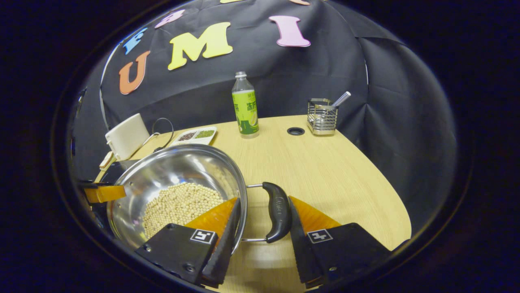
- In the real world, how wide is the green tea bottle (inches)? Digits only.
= 2.4
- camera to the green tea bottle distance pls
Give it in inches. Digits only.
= 12.8
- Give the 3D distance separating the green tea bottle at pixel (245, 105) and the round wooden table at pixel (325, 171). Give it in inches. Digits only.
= 10.4
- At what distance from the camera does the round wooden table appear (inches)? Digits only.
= 9.5
